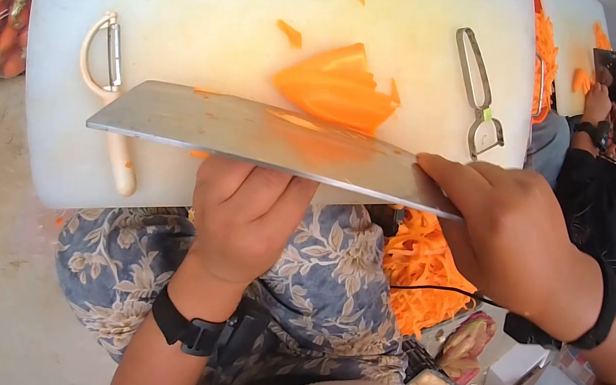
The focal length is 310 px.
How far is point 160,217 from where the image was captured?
1.006ft

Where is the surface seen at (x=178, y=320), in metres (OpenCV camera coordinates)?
(-0.101, 0.101, 0.212)

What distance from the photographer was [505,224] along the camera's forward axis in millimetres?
127

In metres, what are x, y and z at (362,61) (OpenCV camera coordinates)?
(0.043, -0.101, 0.220)

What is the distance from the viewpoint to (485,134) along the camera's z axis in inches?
12.12

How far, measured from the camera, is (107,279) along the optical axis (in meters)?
0.20

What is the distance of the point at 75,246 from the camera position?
0.648ft

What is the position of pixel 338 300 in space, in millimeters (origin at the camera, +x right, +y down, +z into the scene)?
(32, 109, 298)

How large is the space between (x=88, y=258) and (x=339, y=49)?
263mm

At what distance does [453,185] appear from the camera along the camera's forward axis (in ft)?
0.53

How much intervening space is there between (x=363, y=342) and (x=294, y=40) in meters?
0.35

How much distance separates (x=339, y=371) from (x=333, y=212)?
221 millimetres

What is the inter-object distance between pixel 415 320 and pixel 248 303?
0.47m

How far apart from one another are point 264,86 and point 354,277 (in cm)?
20.2

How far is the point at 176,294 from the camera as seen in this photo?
0.22 meters

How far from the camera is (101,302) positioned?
20.1 centimetres

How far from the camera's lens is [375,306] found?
0.35m
